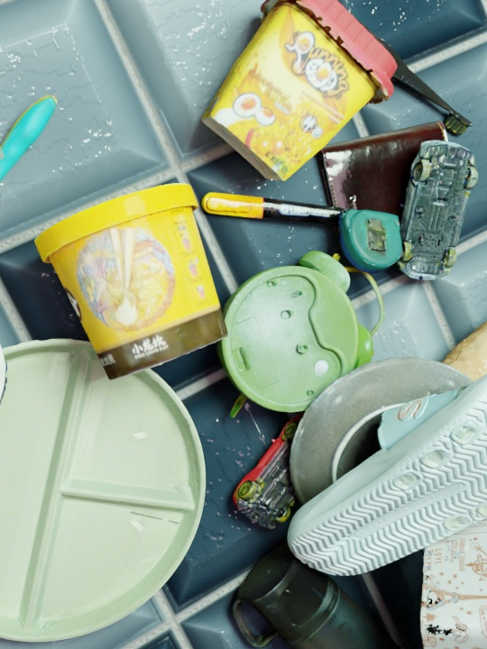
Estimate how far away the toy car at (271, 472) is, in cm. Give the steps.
Edges: (301, 414), (232, 503)
True size ≈ 9.4 cm
Size in pixels = √((301 - 232)² + (503 - 414)²) = 113 px
Focal length ≈ 830 px
Distance from the camera = focal length · true size / size in pixels = 830 · 9.4 / 113 = 69.0 cm
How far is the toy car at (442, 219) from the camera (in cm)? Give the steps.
Edges: (453, 142), (414, 279)
True size ≈ 12.3 cm
Size in pixels = √((453 - 414)² + (279 - 142)²) = 142 px
Distance from the camera = focal length · true size / size in pixels = 830 · 12.3 / 142 = 71.9 cm
